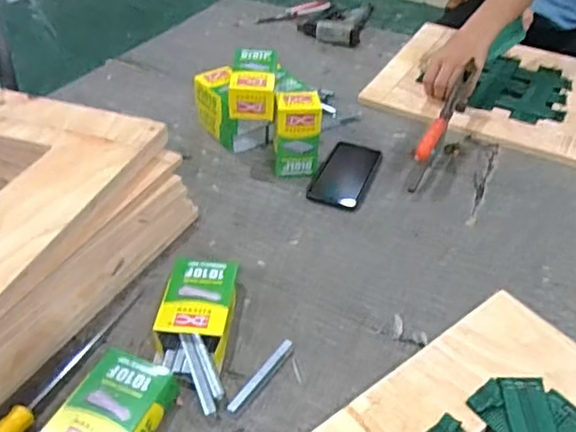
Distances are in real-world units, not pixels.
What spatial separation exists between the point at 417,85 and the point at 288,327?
62.3 cm

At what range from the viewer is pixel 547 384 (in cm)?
61.2

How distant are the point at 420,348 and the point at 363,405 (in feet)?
0.34

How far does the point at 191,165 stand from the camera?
3.022ft

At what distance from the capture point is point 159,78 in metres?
1.12

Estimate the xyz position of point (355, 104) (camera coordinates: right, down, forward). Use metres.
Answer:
(0.124, -0.205, 1.082)

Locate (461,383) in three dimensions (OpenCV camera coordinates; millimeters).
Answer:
(177, 171, 609)

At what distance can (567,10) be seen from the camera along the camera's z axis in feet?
4.43

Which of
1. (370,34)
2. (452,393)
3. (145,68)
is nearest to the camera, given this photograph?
(452,393)

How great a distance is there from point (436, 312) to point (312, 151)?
31.0 cm

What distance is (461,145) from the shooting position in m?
0.97

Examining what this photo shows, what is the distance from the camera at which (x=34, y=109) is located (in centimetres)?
79.5

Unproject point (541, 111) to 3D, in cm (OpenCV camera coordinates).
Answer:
(45.9, -18.9, 105.0)

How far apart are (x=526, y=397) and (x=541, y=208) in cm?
34.8

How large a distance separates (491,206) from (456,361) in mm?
307

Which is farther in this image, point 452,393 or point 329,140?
point 329,140

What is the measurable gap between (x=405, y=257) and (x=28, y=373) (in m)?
0.46

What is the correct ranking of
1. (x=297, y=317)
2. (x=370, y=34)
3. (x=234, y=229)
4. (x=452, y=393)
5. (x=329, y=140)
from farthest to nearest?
1. (x=370, y=34)
2. (x=329, y=140)
3. (x=234, y=229)
4. (x=297, y=317)
5. (x=452, y=393)

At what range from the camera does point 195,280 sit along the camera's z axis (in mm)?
687

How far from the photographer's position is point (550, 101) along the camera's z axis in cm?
108.3

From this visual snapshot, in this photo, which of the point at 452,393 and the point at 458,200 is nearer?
the point at 452,393

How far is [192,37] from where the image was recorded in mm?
1264

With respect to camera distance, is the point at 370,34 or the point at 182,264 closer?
the point at 182,264
